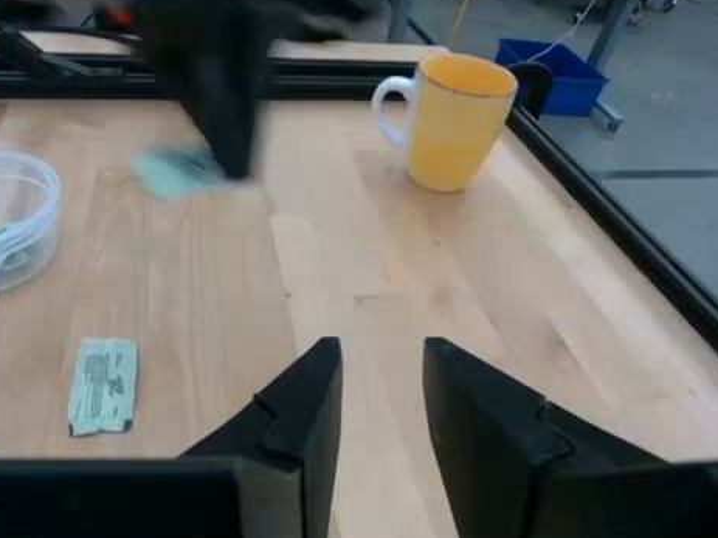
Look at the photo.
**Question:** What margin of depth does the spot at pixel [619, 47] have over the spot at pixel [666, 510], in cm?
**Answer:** 349.6 cm.

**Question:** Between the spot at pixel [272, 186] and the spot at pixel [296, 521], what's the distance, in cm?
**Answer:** 40.1 cm.

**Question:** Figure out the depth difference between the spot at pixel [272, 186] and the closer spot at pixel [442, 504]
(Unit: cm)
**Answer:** 17.8 cm.

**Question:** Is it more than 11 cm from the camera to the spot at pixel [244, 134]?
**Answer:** Yes.

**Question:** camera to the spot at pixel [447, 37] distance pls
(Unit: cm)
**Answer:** 289.1 cm.

